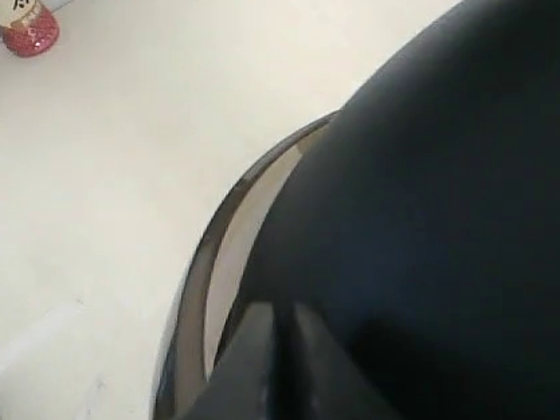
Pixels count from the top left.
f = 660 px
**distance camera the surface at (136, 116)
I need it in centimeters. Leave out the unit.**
74.3

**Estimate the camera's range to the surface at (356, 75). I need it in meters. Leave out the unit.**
0.706

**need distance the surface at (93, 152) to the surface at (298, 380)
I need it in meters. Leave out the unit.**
0.669

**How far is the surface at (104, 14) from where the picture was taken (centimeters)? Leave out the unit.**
87.7

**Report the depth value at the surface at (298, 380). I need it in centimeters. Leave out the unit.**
9.3

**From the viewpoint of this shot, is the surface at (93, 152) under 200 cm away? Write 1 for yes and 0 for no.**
1

